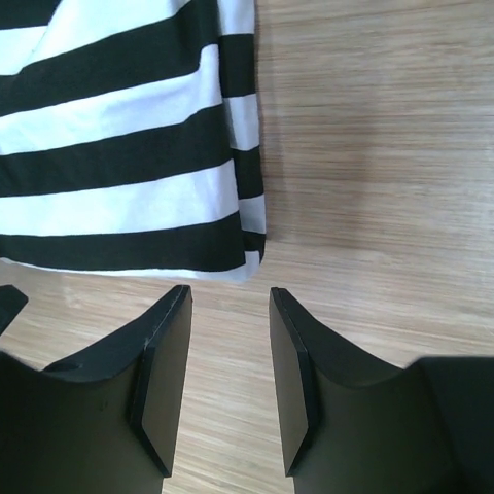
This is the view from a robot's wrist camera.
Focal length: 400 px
> hmm, the striped cloth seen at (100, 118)... left of my hand or right?
Left.
> How far does the hand have to reach forward to get level with the striped cloth, in cm?
Approximately 5.9 cm.
